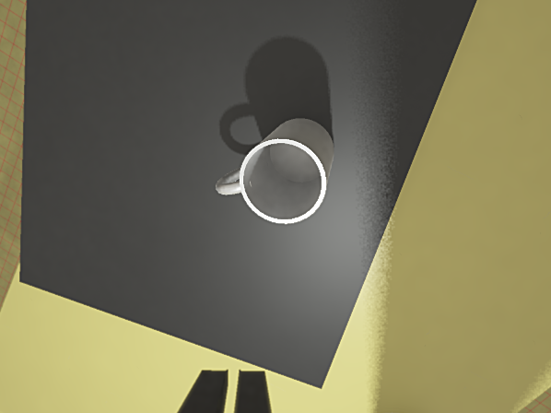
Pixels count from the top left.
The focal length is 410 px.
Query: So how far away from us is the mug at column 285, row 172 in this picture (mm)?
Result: 426
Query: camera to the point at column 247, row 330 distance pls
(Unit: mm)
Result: 507
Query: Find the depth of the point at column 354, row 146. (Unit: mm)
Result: 407
